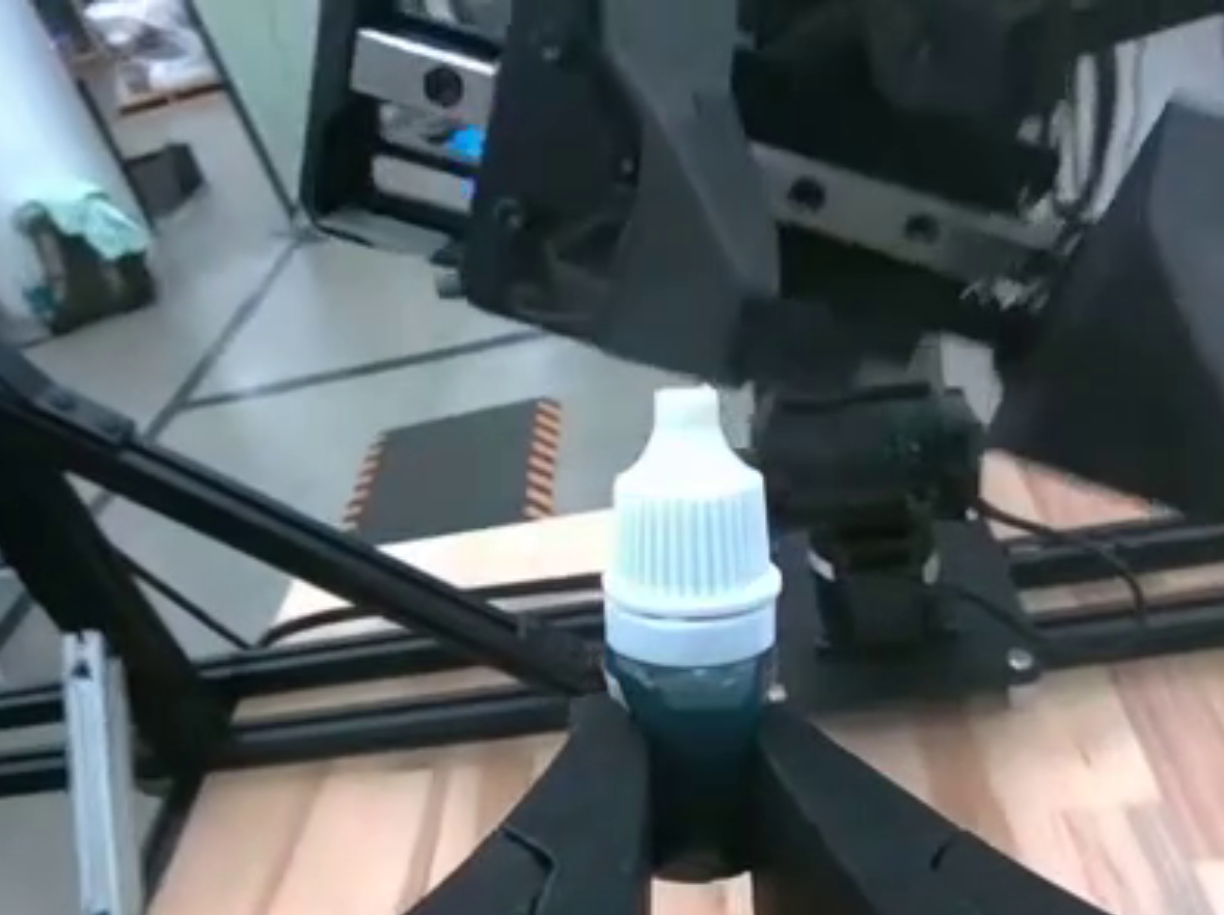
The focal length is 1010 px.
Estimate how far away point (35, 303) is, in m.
3.950
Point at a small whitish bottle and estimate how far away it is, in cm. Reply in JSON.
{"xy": [692, 577], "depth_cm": 9.3}
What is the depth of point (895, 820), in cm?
7.6
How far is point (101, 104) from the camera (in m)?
4.363
